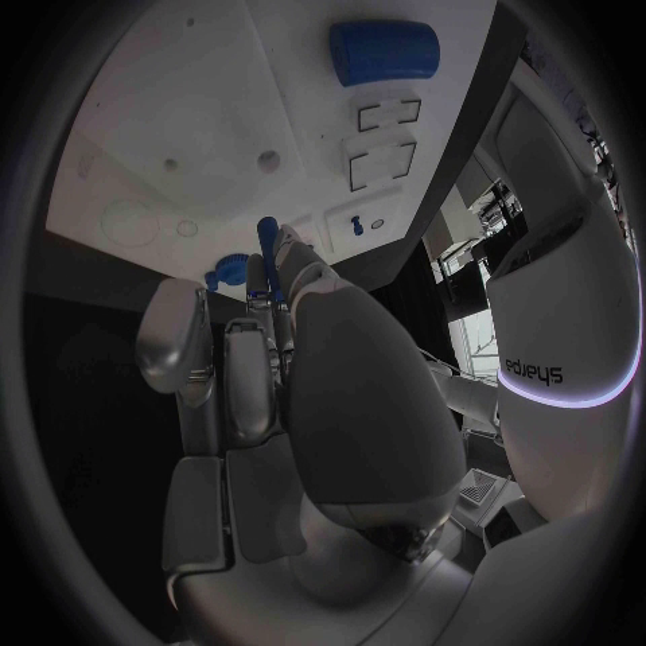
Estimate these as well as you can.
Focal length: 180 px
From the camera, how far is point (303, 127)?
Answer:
109 mm
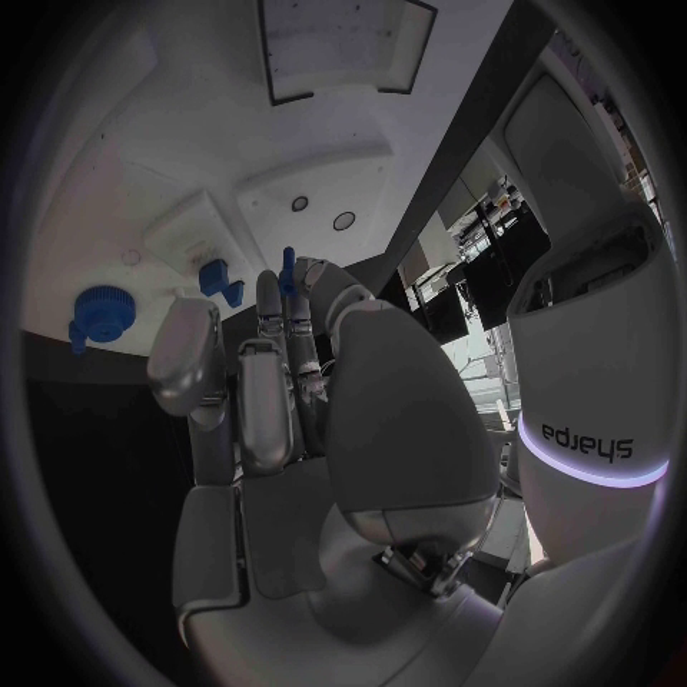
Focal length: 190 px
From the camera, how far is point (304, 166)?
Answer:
98 mm
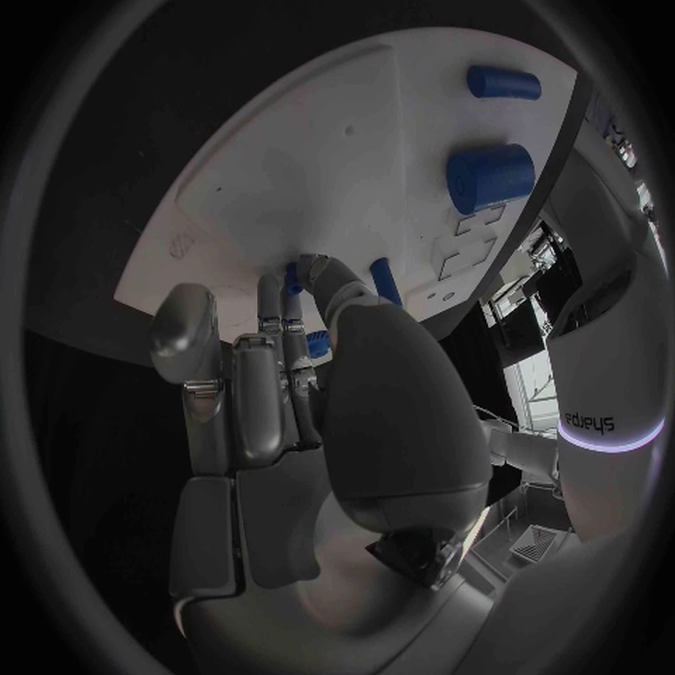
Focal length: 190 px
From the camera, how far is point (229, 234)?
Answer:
84 mm
